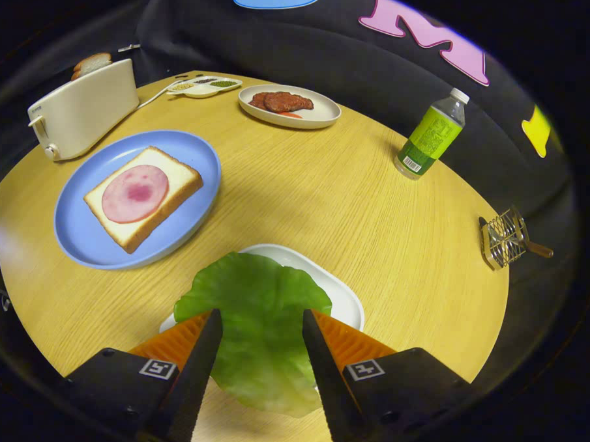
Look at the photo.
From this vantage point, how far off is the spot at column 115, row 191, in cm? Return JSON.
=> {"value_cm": 16.2}
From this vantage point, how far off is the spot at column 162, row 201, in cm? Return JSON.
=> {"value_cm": 17.3}
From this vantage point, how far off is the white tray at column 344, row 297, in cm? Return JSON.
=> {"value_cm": 18.1}
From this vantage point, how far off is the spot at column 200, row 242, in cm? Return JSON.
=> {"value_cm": 19.1}
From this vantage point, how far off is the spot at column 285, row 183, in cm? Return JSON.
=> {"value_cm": 25.8}
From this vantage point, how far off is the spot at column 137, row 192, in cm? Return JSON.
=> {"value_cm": 16.8}
